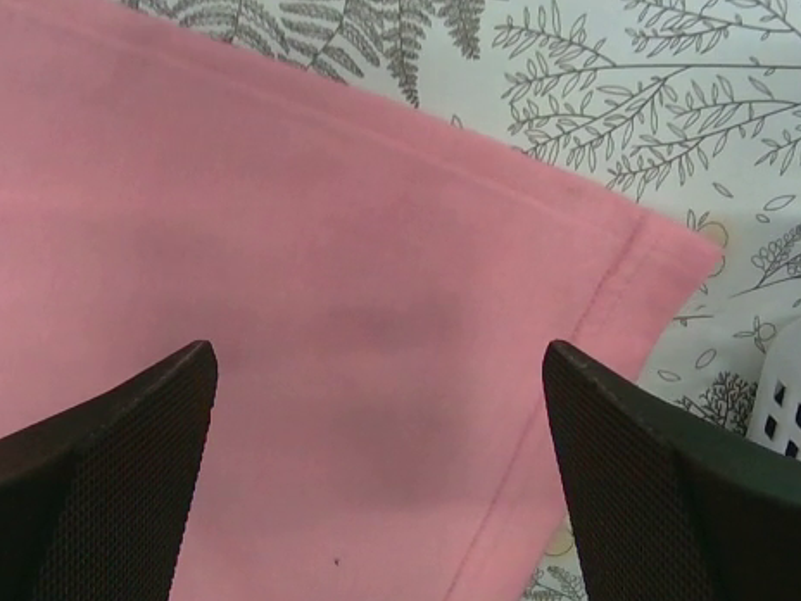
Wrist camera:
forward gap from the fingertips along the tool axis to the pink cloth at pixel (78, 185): 4.5 centimeters
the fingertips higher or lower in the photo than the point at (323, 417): higher
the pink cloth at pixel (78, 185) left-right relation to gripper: left
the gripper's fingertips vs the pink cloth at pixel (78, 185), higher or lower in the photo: lower
